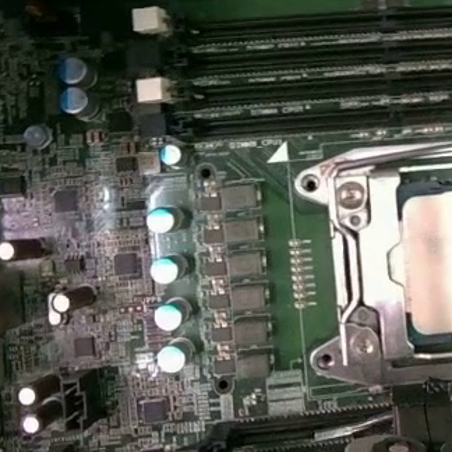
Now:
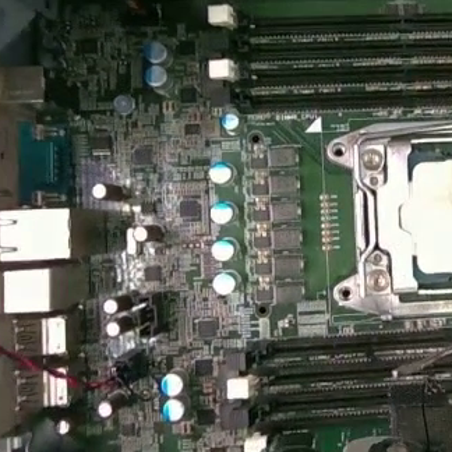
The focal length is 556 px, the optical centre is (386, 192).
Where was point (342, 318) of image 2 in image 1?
[322, 391]
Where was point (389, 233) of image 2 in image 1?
[377, 285]
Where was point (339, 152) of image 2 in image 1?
[311, 186]
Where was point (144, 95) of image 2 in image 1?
[63, 123]
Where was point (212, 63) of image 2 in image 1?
[141, 83]
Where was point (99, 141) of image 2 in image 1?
[9, 184]
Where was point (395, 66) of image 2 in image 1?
[376, 75]
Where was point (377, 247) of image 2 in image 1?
[361, 303]
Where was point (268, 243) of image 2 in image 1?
[227, 302]
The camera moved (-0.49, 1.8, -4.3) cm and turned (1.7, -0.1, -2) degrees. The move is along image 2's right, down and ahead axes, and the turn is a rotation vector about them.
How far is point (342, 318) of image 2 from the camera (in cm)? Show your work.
Same point in image 1: (322, 391)
Lens distortion: small
Corrected for the turn = (322, 391) rotated by (-1.7, 0.1, 2) degrees = (315, 407)
Shift in y = 407 − 318 = 89 px
Pixels from centre = 407 − 192 = 215 px
Depth = (focal length × move down − pixels from centre × move ahead) / shift = (556 × 1.8 − 215 × (-4.3)) / 89 = (1000.8 − (-924.5)) / 89 = 1925.3 / 89 = 21.6 cm
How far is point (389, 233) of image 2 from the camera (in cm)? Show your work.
Same point in image 1: (377, 285)
Lens distortion: small
Corrected for the turn = (377, 285) rotated by (-1.7, 0.1, 2) degrees = (374, 302)
Shift in y = 302 − 233 = 69 px
Pixels from centre = 302 − 192 = 110 px
Depth = (focal length × move down − pixels from centre × move ahead) / shift = (556 × 1.8 − 110 × (-4.3)) / 69 = (1000.8 − (-473)) / 69 = 1473.8 / 69 = 21.4 cm
